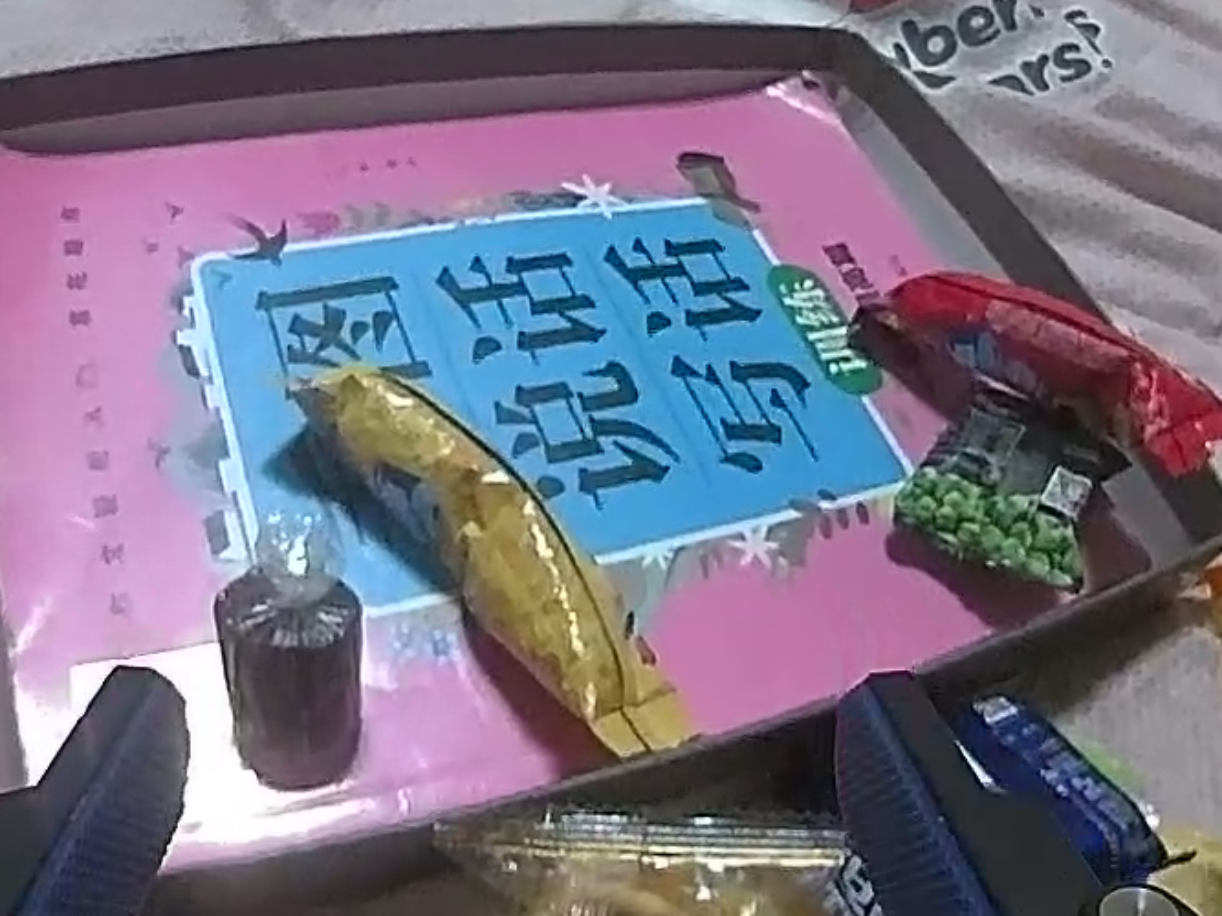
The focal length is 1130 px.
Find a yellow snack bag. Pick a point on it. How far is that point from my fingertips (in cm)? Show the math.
Where the fingertips would meet: pixel (521, 684), depth ≈ 13.1 cm
Yellow snack bag: pixel (521, 577), depth ≈ 21.8 cm
Forward = object depth − fingertip depth = 21.8 − 13.1 = 8.7 cm
Right of the fingertips ≈ 0.0 cm
Down from the fingertips ≈ 0.2 cm
Total distance = √(forward² + right² + down²) = √(8.7² + 0.0² + 0.2²) = 8.7 cm
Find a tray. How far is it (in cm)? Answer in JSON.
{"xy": [621, 239], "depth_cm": 32.7}
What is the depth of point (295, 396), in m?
0.246
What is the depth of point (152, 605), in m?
0.226
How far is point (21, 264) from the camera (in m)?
0.277
